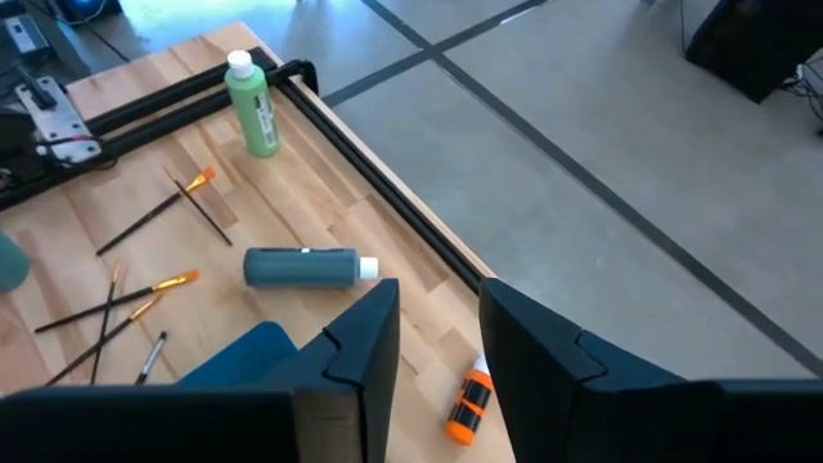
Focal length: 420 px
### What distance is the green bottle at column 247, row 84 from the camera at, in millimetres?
Approximately 537mm

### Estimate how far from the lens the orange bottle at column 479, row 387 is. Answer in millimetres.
Approximately 474mm

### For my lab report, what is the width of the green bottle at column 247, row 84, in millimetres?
Approximately 48mm

